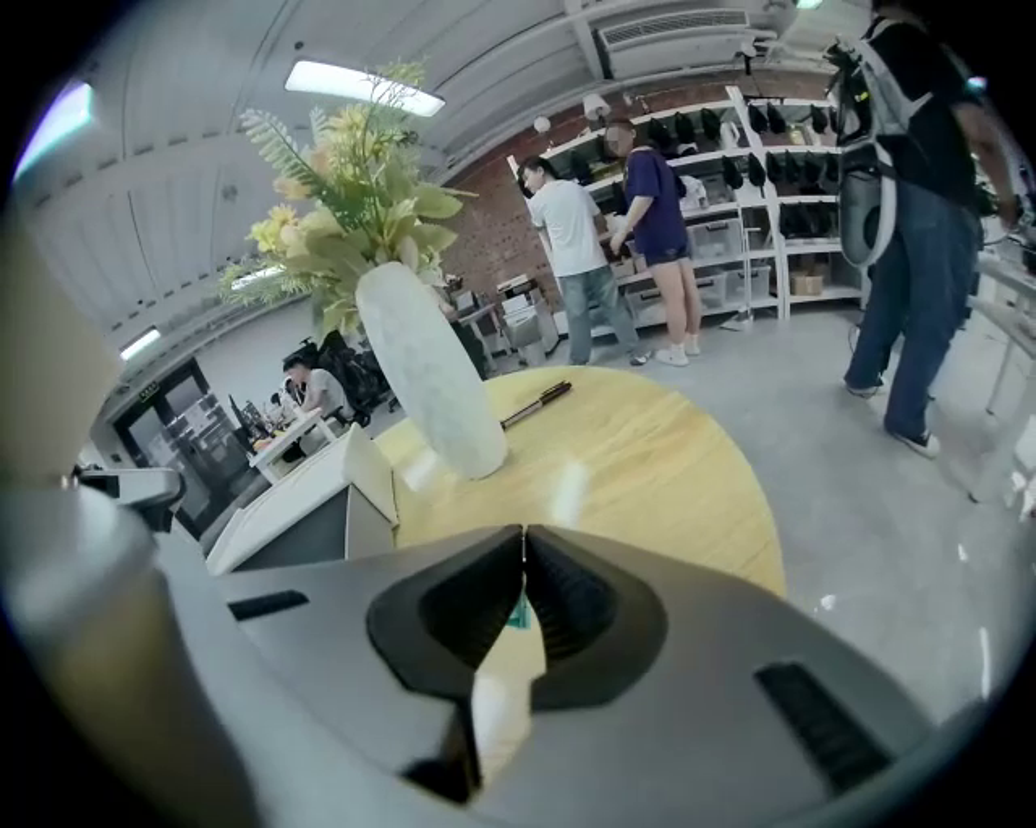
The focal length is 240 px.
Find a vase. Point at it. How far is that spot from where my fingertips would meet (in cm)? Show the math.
Where the fingertips would meet: at (511, 523), depth ~ 10.7 cm
Vase: at (429, 372), depth ~ 17.8 cm
Forward = object depth - fingertip depth = 17.8 - 10.7 = 7.1 cm
Right of the fingertips ~ -6.7 cm
Down from the fingertips ~ -8.1 cm
Distance = sqrt(forward**2 + right**2 + down**2) = sqrt(7.1**2 + (-6.7)**2 + (-8.1)**2) = 12.7 cm
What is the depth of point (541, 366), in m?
2.578
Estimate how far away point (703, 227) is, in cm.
138.3
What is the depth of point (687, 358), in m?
1.561
